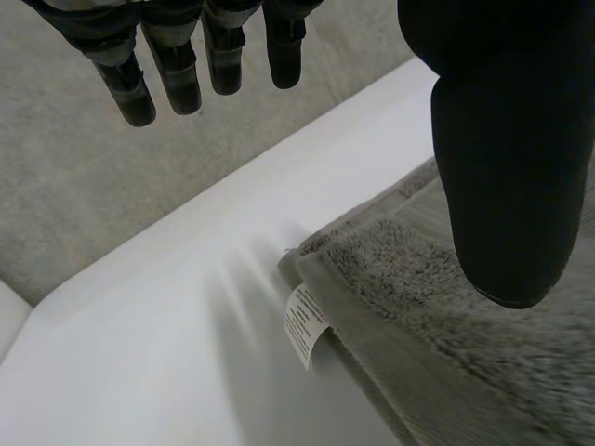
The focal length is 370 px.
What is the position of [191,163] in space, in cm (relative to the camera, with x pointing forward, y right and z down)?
(55.5, -16.3, -9.5)

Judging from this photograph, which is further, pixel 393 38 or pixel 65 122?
pixel 393 38

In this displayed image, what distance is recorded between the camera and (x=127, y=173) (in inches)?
20.76

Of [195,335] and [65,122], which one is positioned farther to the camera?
[65,122]

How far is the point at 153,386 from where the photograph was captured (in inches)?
9.63

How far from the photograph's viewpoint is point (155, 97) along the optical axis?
1.678ft

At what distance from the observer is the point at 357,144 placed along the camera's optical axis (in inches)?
16.53

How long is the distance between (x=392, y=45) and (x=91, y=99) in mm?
477

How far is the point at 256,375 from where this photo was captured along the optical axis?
0.203 m

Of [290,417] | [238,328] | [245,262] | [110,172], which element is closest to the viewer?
[290,417]

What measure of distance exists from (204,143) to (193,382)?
403 millimetres

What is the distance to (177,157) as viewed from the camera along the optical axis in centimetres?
54.5

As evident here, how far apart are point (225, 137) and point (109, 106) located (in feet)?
0.535

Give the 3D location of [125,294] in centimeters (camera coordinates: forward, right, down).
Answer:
(39.8, -18.9, 7.5)

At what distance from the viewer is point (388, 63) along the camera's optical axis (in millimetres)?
621

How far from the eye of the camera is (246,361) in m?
0.217

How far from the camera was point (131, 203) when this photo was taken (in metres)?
0.542

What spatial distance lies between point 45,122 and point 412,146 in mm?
462

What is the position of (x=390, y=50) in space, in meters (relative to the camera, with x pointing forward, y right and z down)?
(0.617, 0.157, -0.299)

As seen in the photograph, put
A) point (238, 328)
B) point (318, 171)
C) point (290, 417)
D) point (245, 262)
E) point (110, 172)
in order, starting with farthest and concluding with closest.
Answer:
1. point (110, 172)
2. point (318, 171)
3. point (245, 262)
4. point (238, 328)
5. point (290, 417)

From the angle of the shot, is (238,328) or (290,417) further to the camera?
(238,328)

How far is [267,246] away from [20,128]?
388mm

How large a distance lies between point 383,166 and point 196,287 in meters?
0.204
